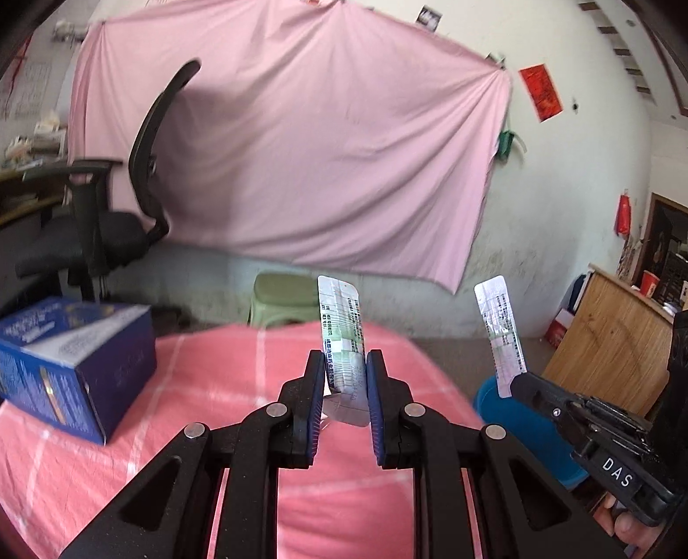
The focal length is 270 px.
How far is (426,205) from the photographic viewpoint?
1031mm

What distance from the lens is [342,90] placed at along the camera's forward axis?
2.641 ft

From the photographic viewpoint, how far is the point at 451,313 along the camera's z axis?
1.346m

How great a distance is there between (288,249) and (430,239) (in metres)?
0.594

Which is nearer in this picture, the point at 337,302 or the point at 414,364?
the point at 337,302

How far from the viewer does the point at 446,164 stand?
966mm

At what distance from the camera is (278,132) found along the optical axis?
2.707ft

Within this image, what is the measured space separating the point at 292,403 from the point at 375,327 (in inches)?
12.42

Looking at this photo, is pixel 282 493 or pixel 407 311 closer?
pixel 282 493

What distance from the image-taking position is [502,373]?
14.1cm

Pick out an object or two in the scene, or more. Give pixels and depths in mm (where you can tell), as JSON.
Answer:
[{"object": "pink sheet", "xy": [341, 147], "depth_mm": 891}, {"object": "blue box", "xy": [73, 367]}, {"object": "office chair", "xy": [149, 137], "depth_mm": 453}]

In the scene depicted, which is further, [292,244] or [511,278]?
[511,278]

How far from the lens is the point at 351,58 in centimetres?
75.0

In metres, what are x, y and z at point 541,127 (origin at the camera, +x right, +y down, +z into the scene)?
(1.084, -0.853, 1.005)

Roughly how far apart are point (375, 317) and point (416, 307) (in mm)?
210

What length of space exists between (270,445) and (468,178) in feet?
3.915

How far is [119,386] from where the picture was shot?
15.3 cm

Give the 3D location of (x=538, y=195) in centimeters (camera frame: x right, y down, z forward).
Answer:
(108.9, -48.1, 116.8)
